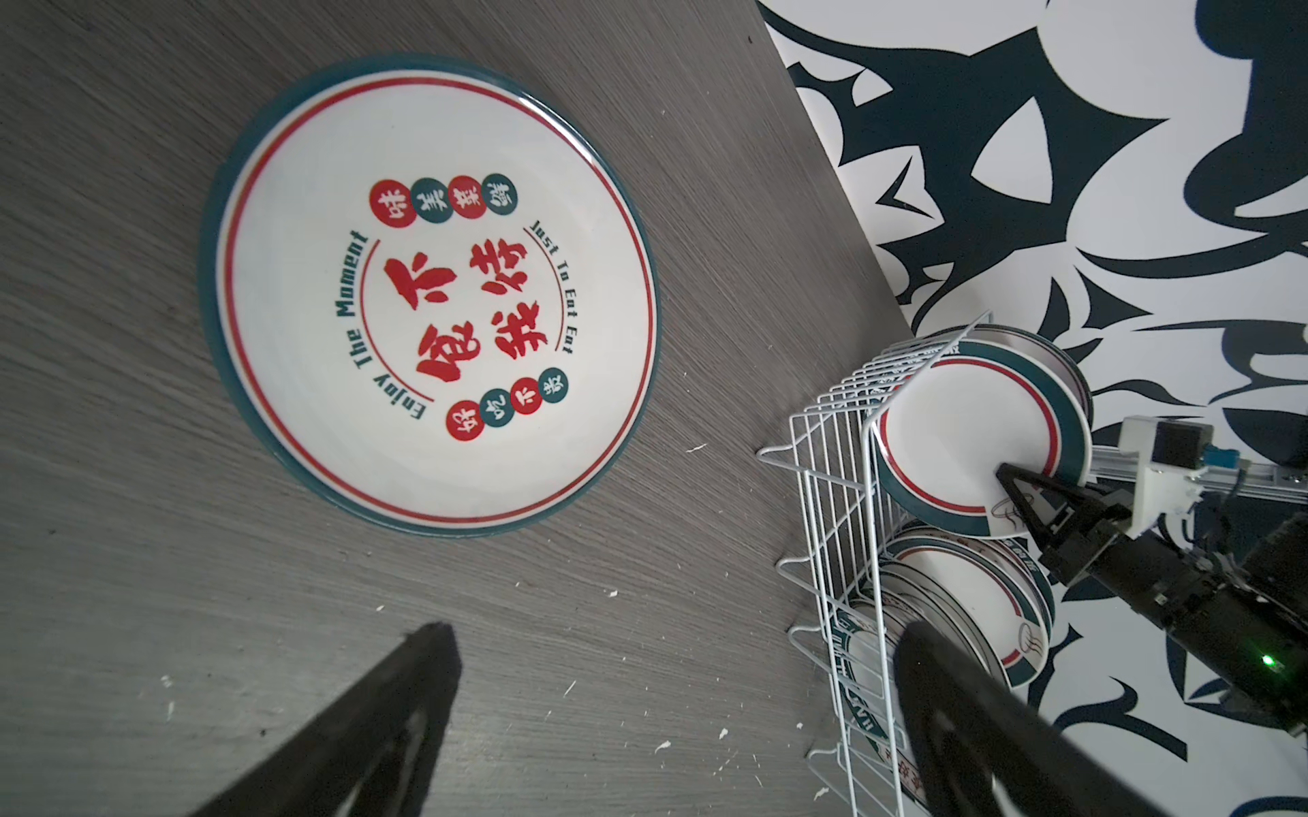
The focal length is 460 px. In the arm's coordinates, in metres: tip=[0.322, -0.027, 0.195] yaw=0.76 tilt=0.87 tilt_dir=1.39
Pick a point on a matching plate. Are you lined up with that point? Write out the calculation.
Matching plate: pixel (430, 296)
Where the gripper would land if it went straight down: (445, 520)
Gap right in the image ≈ -0.001 m
Gap up in the image ≈ 0.091 m
Image right, in the arm's axes = (cos(yaw), sin(yaw)) = (cos(0.76), sin(0.76)) = (0.725, 0.689)
Image up, in the arm's axes = (-sin(yaw), cos(yaw)) = (-0.689, 0.725)
Move = gap right × image right + gap up × image up = -0.001 × (0.725, 0.689) + 0.091 × (-0.689, 0.725) = (-0.063, 0.065) m
Goal = tip + move = (0.322, -0.027) + (-0.063, 0.065) = (0.259, 0.038) m
Distance to move = √((-0.063)² + 0.065²) = 0.091 m
Lined up (within 0.02 m)? 0.091 ≥ 0.02, so no
